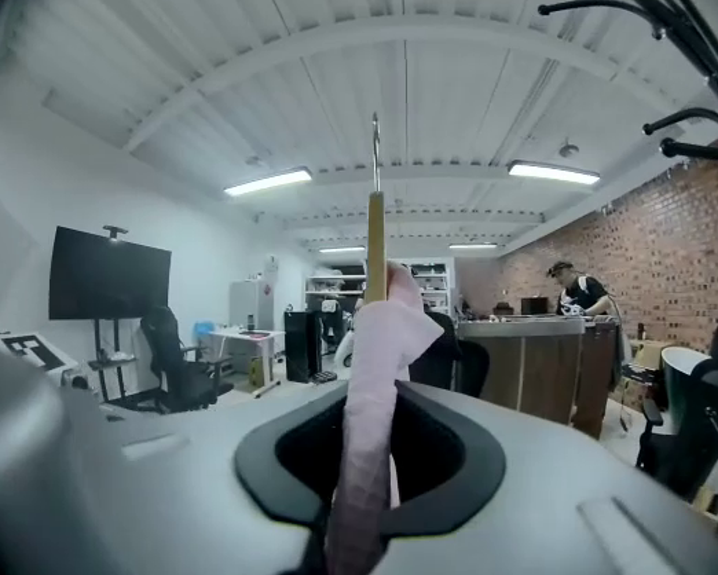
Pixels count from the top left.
[request] Which is closer to the camera if you compare point (388, 174) and point (450, 138)?
[reply] point (450, 138)
[request] Which is closer to the camera if you compare point (253, 292) and point (394, 249)?
[reply] point (253, 292)
[request] Which is closer to the camera if you compare point (435, 289) and point (271, 304)?
[reply] point (271, 304)
[request] Say whether point (438, 211) is located less than 2 m from the camera that shot this. Yes or no?
[reply] no
